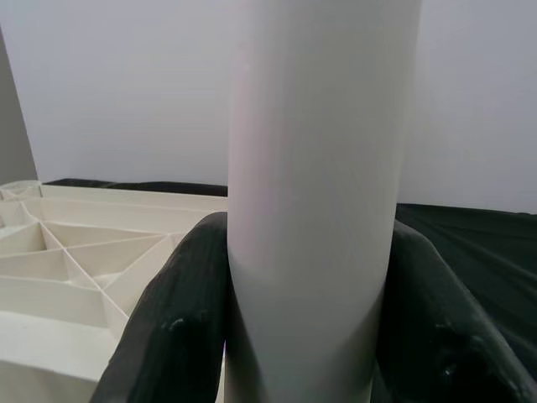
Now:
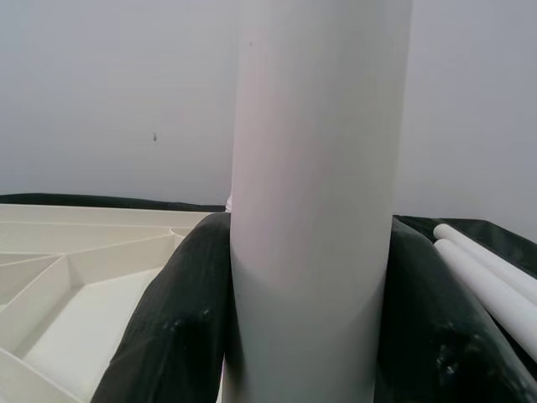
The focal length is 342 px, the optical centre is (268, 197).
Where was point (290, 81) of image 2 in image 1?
[247, 100]
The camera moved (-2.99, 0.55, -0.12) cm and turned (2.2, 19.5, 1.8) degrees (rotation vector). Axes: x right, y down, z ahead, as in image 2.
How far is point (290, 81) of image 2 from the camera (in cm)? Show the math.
Match in image 1: (247, 100)
Lens distortion: small
With the camera's turn undone = (247, 100) rotated by (-2.2, -19.5, -1.8) degrees = (120, 109)
Shift in x = 120 - 290 = -170 px
Pixels from centre = 120 - 268 = -148 px
Depth = (focal length · move right - pixels from centre · move ahead) / shift = (342 · (-2.99) - (-148) · (-0.12)) / (-170) = (-1022.58 - 17.76) / (-170) = -1040.34 / (-170) = 6.1 cm
